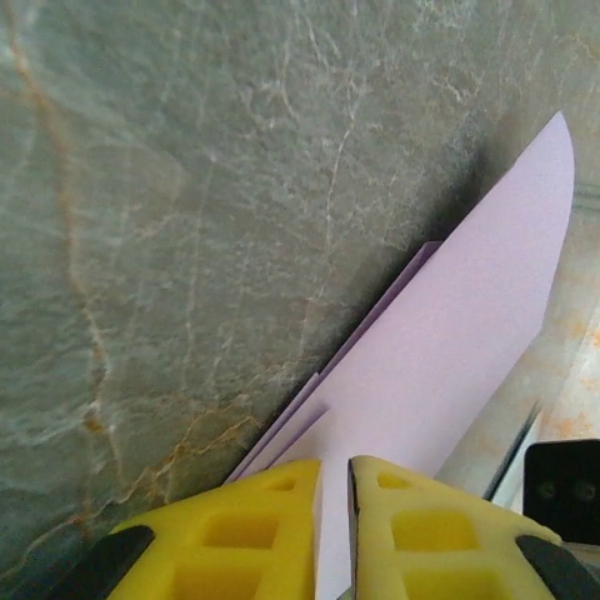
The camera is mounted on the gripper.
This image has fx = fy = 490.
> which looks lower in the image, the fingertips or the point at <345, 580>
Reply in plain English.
The point at <345, 580> is lower in the image.
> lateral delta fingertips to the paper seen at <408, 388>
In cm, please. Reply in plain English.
That's 2.1 cm right.
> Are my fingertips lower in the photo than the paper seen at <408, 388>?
Yes.
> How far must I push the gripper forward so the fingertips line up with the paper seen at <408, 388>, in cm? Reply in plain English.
Approximately 3.9 cm.
